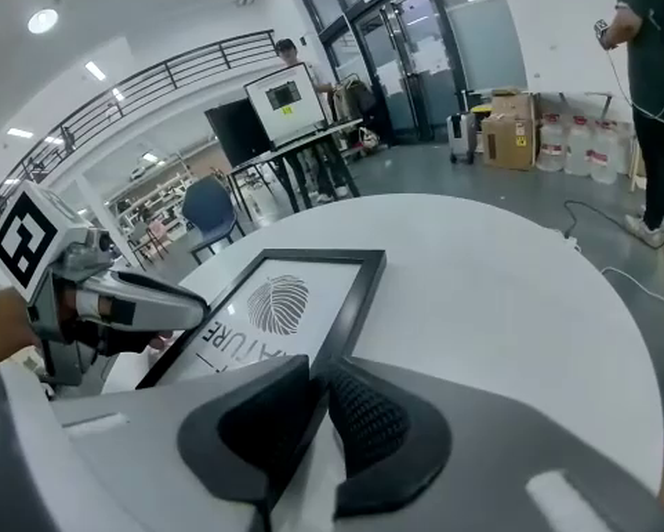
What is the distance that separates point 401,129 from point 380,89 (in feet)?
2.880

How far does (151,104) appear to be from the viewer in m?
2.780

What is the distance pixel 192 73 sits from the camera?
9.905 ft

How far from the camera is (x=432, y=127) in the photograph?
3143 mm

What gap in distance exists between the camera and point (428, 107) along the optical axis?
293.0 centimetres

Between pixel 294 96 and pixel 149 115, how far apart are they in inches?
171.71

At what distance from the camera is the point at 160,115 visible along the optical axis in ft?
9.793

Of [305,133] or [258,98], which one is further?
[305,133]

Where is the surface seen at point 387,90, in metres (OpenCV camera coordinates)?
(1.089, -3.251, 3.185)

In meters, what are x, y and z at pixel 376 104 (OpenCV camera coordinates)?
(0.909, -3.124, 3.448)

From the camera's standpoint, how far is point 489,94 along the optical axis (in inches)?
77.72

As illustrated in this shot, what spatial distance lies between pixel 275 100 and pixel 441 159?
2.358 metres

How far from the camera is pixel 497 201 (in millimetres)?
1488

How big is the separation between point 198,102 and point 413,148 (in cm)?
454.0

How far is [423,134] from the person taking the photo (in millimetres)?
3345

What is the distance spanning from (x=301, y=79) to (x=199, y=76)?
14.745ft

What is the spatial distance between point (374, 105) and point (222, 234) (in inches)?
150.98

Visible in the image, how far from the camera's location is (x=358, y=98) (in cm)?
322.0

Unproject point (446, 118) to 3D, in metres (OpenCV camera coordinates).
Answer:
(1.947, -2.414, 2.840)
